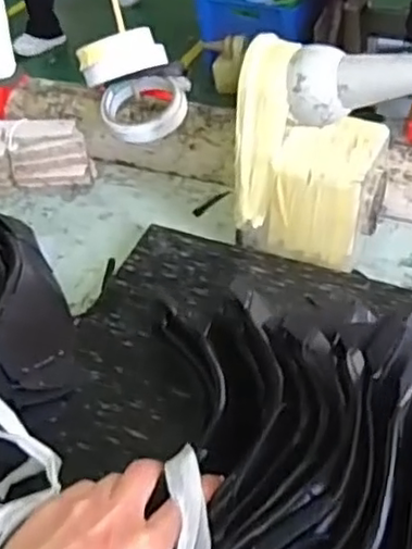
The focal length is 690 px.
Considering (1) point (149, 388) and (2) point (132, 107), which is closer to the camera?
(1) point (149, 388)

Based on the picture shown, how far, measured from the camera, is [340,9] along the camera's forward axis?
256.6 centimetres

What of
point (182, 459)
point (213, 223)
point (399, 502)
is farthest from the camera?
point (213, 223)

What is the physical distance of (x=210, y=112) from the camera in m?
0.758

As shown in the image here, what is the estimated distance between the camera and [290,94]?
1.866 ft

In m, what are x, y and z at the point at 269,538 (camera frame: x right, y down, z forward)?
(0.032, 0.129, 0.353)

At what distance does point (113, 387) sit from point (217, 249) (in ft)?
0.588

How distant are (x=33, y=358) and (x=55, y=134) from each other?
308mm

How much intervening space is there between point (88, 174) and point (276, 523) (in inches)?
20.71

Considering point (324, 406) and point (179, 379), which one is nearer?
point (324, 406)

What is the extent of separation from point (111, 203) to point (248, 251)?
196 millimetres

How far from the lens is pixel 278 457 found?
40.1 centimetres

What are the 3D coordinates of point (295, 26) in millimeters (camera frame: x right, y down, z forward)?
(324, -902, 2405)

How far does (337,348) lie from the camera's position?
43.3cm

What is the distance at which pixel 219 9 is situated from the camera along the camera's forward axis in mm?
2548

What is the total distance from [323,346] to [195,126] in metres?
0.396

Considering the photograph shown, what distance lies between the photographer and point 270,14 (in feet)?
8.014

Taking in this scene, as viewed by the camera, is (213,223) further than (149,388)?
Yes

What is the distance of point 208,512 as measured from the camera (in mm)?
390

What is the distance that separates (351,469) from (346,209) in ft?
0.955

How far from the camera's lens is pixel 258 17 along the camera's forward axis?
2460 millimetres

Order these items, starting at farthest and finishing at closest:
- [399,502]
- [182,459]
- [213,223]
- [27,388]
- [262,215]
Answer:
[213,223] > [262,215] > [27,388] > [182,459] > [399,502]

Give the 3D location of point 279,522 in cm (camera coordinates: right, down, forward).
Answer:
(3.8, 12.4, 36.1)
